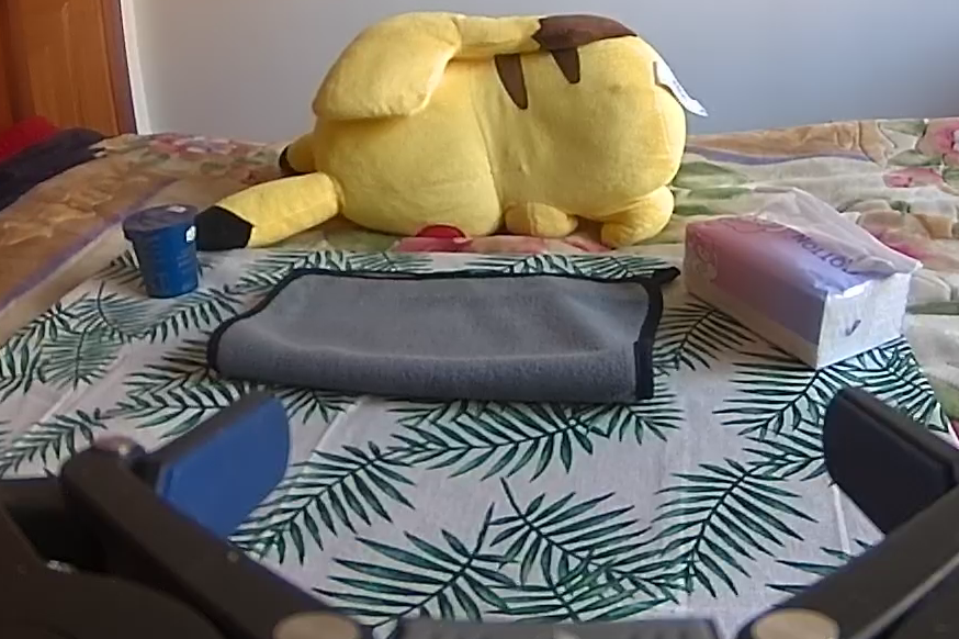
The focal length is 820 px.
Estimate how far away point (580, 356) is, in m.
0.483
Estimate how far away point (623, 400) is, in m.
0.468
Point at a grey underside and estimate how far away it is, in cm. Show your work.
Position in the image: (522, 335)
Endpoints: (223, 333), (637, 340)
Size in the image = sqrt((637 - 223)^2 + (340 - 333)^2) = 414 px
Physical size ≈ 27.6 cm
Distance = focal length * physical size / size in the image = 820 * 27.6 / 414 = 54.7 cm
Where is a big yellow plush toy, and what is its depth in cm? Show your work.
Position in the image: (480, 126)
Endpoints: (448, 14), (450, 225)
Size in the image = sqrt((450 - 448)^2 + (225 - 14)^2) = 211 px
Physical size ≈ 21.4 cm
Distance = focal length * physical size / size in the image = 820 * 21.4 / 211 = 83.2 cm
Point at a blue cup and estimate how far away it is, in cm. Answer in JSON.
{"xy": [162, 235], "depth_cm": 61.4}
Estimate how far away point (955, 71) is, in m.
1.678
